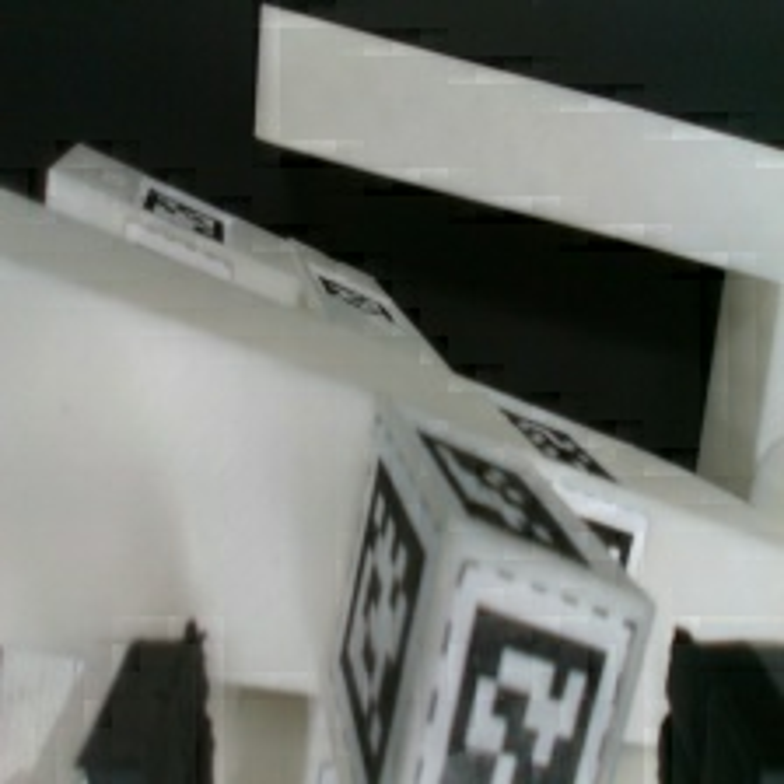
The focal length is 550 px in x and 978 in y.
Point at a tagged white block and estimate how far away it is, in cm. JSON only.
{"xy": [488, 635], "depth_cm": 6.5}
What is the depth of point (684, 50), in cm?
18.0
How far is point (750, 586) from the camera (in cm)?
11.6
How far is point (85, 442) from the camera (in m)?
0.089
